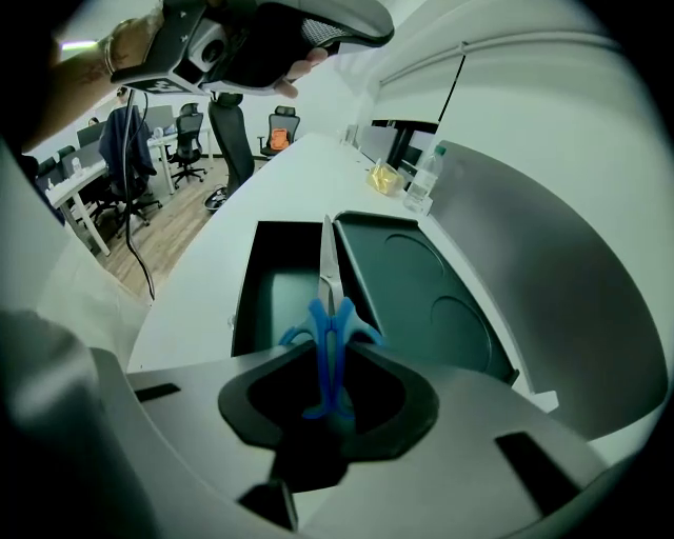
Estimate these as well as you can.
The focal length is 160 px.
Which is the more faraway one, the open dark-green container seen at (276, 290) or the spot at (306, 124)?
The spot at (306, 124).
Report the depth value at the spot at (283, 193).
About 37.4 cm.
I need to know: is the spot at (389, 345) nearer the camera than the spot at (414, 139) is? Return a boolean.
True
Between the spot at (306, 124) and the open dark-green container seen at (276, 290), how far is it?
About 333.0 cm.
